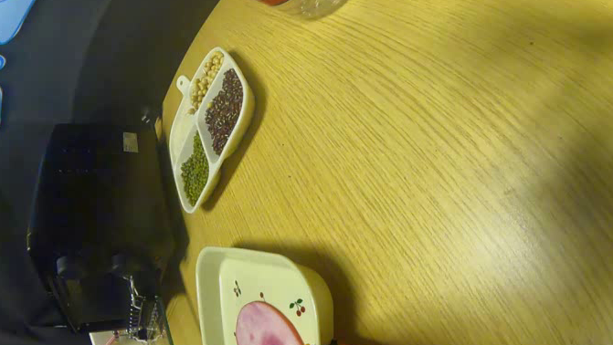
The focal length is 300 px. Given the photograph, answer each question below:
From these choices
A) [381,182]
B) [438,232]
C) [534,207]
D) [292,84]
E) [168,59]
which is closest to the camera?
[534,207]

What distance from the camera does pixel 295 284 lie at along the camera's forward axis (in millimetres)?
149

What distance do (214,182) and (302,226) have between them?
114 mm

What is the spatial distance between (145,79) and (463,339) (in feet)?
1.828

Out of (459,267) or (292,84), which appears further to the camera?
(292,84)

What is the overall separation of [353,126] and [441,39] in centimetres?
7.0

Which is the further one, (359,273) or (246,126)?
(246,126)

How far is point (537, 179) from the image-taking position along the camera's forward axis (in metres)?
0.082

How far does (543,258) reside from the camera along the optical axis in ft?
0.244

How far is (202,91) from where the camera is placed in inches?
10.95

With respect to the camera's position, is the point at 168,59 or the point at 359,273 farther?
the point at 168,59

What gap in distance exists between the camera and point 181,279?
0.333 metres

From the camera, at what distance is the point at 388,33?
142mm

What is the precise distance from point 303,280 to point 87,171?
1.071 ft

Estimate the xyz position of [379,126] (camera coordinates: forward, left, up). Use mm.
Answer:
(139, -35, 26)

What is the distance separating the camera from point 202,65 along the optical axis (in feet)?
0.957

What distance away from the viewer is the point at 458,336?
90mm

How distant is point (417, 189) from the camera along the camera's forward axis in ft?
0.392

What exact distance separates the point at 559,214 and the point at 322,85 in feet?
0.479

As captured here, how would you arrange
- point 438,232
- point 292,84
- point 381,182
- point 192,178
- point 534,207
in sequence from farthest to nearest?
point 192,178 → point 292,84 → point 381,182 → point 438,232 → point 534,207

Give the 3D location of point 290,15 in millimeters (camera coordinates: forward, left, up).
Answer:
(218, 15, 155)

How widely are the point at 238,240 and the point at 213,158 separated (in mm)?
80

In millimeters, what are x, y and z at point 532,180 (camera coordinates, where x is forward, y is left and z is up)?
(84, -81, 1)
